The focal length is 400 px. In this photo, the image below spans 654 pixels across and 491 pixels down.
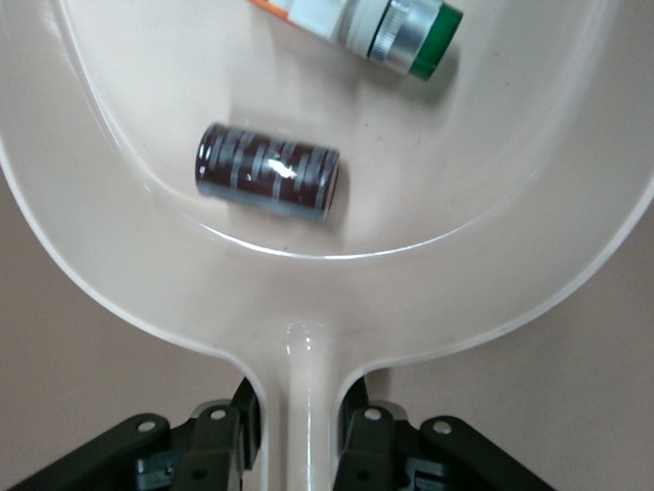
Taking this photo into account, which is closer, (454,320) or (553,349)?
(454,320)

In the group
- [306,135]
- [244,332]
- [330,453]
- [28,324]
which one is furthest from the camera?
[28,324]

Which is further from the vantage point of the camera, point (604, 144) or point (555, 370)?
point (555, 370)

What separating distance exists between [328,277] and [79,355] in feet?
0.558

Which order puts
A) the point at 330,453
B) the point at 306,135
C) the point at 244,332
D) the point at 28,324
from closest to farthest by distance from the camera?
1. the point at 330,453
2. the point at 244,332
3. the point at 306,135
4. the point at 28,324

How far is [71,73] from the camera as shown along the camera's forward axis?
0.159 m

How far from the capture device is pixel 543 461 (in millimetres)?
205

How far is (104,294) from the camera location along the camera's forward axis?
0.446 ft

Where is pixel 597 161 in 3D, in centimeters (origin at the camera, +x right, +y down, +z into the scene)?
(9.4, -3.1, 13.9)

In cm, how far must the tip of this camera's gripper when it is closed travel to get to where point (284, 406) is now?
3.3

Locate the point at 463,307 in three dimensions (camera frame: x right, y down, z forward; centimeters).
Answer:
(4.8, 2.1, 14.3)

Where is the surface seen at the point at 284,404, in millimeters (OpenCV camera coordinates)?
(-15, 52, 133)

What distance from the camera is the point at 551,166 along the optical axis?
15.5 centimetres

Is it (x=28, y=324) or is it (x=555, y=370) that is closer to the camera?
(x=555, y=370)

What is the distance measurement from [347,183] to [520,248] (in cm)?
7.6

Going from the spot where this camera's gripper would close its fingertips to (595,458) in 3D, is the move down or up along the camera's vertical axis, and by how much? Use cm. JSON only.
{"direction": "down", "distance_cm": 4.4}

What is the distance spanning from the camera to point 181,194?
0.183 m

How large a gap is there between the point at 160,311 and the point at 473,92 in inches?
5.88

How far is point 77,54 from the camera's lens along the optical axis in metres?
0.161

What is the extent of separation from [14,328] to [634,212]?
315 mm

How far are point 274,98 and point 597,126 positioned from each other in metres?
0.126

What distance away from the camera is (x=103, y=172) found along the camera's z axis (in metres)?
0.164

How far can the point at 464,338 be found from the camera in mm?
132

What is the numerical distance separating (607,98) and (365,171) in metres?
0.093

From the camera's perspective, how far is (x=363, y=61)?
162mm

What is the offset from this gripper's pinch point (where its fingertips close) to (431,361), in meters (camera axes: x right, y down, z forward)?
(0.062, -0.006, 0.036)

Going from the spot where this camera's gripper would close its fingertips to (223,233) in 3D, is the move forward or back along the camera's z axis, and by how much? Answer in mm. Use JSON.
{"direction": "forward", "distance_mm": 23}
